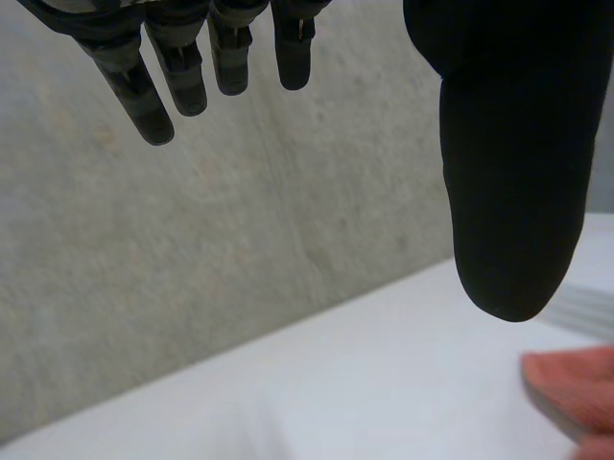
the surface at (191, 272)-the surface at (449, 212) closer to camera: The surface at (191, 272)
dist the surface at (343, 361) to the surface at (182, 219): 13.7 inches
greater camera distance (the surface at (182, 219), the surface at (468, 345)): The surface at (182, 219)
range to the surface at (343, 361): 21.2 inches
